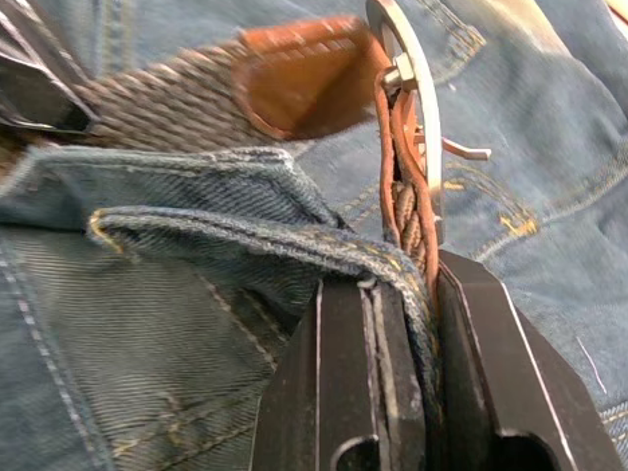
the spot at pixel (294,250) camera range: 8.3 cm.
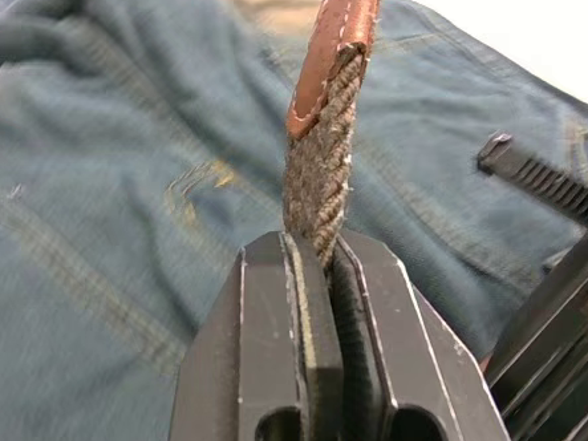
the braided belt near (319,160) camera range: 9.0 cm.
